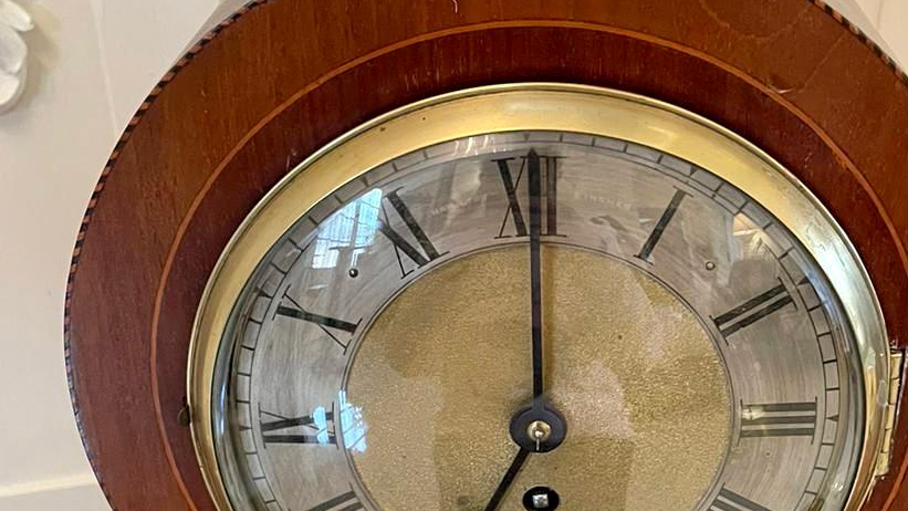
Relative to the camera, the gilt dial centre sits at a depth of 0.567 m.
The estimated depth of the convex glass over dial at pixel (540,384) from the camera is 0.567 m.
